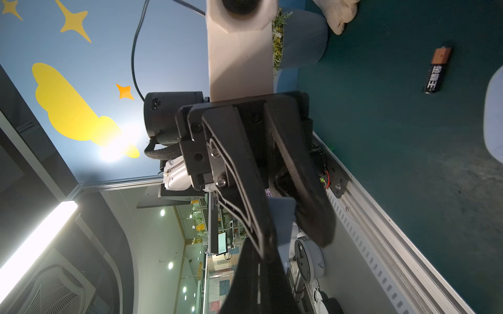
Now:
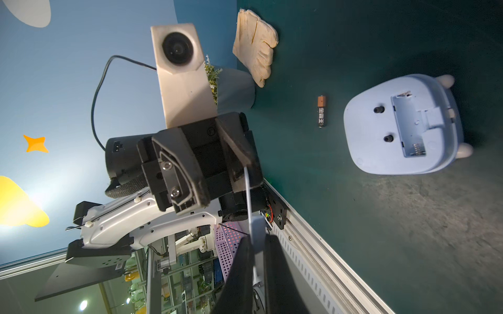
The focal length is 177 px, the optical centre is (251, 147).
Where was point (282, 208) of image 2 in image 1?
[343, 178]
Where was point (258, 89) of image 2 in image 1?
[333, 37]
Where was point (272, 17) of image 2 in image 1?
out of view
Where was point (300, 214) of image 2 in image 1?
[365, 189]
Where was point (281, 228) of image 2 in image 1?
[338, 196]
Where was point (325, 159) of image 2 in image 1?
[422, 135]
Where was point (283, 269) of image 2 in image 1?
on the gripper
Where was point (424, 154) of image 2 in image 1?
out of view
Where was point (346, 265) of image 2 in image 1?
[420, 255]
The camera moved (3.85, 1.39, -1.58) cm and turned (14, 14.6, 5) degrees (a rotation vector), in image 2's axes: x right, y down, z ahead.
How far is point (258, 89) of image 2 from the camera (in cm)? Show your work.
Same point in image 1: (333, 37)
Lens distortion: small, but non-square pixels can throw off triangulation
Depth ≈ 49.5 cm
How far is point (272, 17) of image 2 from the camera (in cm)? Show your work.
Same point in image 1: out of view, so can't triangulate
Depth ≈ 40.0 cm
